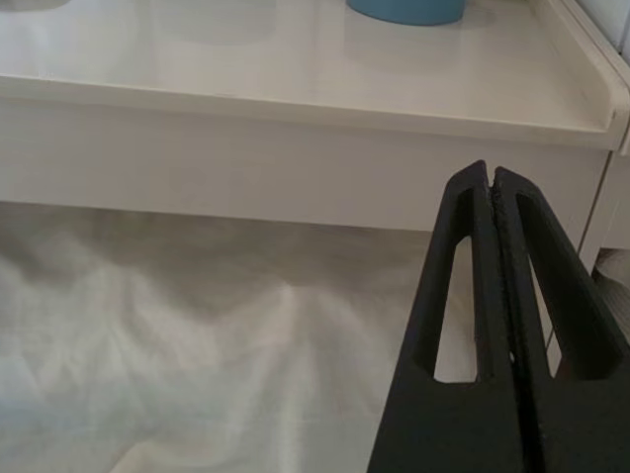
- From where the camera is, is the point at x=352, y=53 the more distant one compared to the point at x=103, y=315? Return JSON.
- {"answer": false}
- Let me know the depth of the point at x=255, y=267. Use m. Return JSON.
- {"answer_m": 0.734}
- What depth does the camera see the point at x=154, y=256 at? Use m. Return JSON.
- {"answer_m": 0.743}
- The point at x=489, y=90 is how far from the camera? Use m. Return JSON.
- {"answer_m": 0.482}
- need distance the point at x=154, y=256 to the point at x=314, y=283
Use m. Return JSON.
- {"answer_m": 0.175}
- What is the distance between the camera and the point at x=314, y=283? Use m. Return JSON.
- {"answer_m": 0.718}
- From the camera, how far is the point at x=368, y=60? Use m. Return JSON.
- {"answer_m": 0.517}
